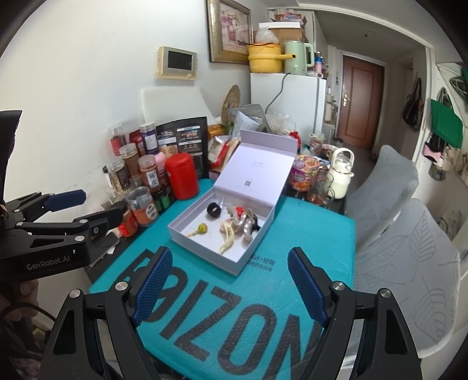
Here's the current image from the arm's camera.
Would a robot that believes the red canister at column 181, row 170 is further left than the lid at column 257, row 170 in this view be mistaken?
no
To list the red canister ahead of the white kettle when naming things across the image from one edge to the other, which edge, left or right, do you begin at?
left
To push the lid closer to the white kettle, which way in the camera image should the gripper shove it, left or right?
right
